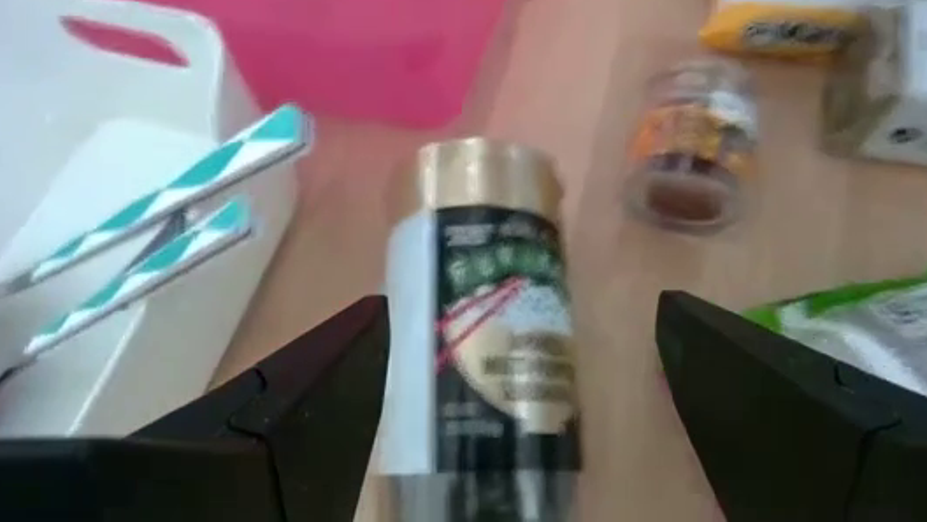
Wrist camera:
- what's the side-to-side gap from the fingers to the spice jar at x=494, y=285
A rough figure will do. Tell me briefly.
- Around 3 mm left.
- Going 30 mm along the direction the fingers point: short of the spice jar at x=494, y=285 still? (Y/N)
- Y
